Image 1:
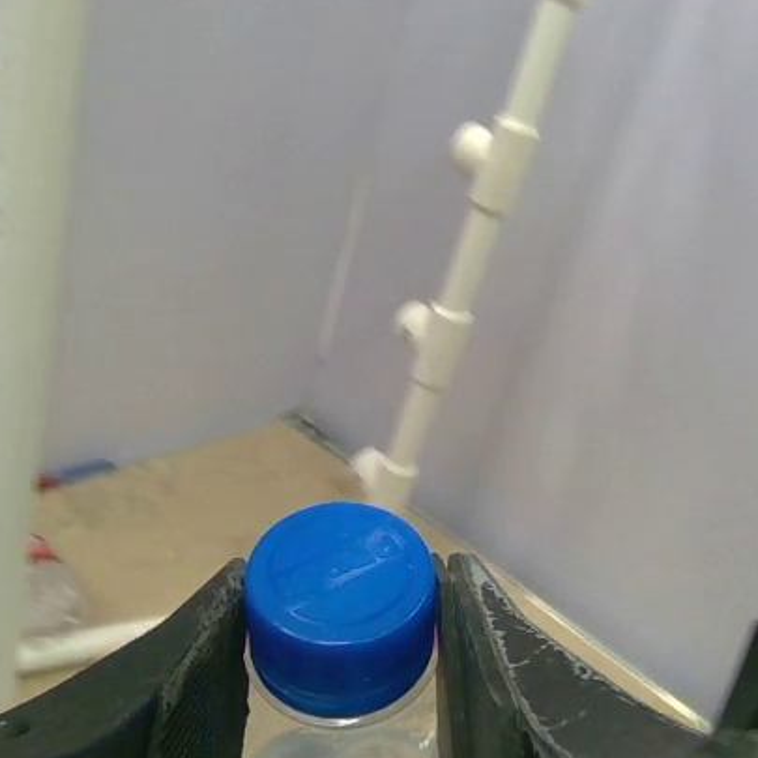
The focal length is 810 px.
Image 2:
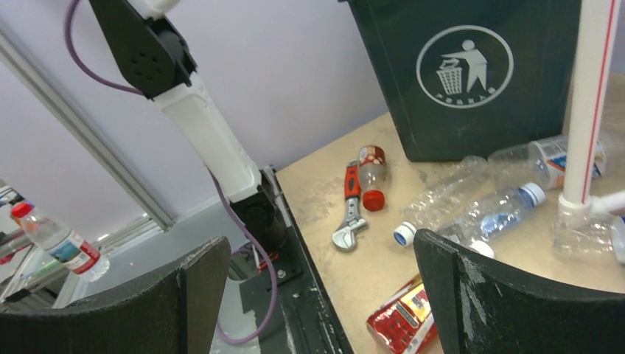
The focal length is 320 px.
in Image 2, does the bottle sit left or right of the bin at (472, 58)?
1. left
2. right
1

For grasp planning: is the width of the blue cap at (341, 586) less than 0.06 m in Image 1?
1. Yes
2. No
1

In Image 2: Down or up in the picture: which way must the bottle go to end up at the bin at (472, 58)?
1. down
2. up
2

